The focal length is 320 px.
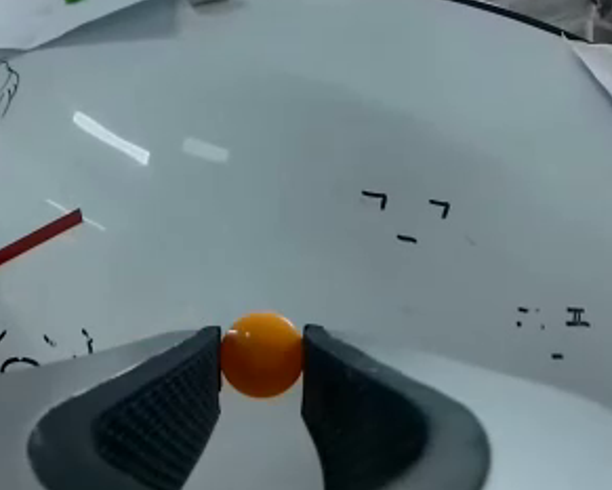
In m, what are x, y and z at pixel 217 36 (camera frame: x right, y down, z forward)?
(-0.080, -0.191, 0.244)

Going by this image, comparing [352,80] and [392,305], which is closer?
[392,305]

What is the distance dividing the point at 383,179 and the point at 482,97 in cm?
14.9

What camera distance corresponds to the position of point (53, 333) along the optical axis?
14.7 centimetres

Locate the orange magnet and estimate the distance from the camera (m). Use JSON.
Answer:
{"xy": [261, 356], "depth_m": 0.112}

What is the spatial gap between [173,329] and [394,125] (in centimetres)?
20.4

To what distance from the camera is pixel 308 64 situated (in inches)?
9.53

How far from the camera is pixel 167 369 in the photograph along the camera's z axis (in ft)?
0.265

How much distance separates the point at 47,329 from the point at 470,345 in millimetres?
237

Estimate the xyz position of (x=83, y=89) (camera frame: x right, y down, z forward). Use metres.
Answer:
(-0.187, -0.124, 0.205)

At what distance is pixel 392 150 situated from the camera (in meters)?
0.219

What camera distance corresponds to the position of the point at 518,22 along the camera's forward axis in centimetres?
33.3

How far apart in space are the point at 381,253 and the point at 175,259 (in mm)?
120

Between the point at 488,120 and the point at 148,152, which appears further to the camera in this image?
the point at 488,120

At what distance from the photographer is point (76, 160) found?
0.183m

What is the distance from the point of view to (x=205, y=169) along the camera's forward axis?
7.66 inches

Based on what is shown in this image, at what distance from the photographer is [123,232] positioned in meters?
0.173

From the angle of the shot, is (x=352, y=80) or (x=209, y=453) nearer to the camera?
(x=209, y=453)
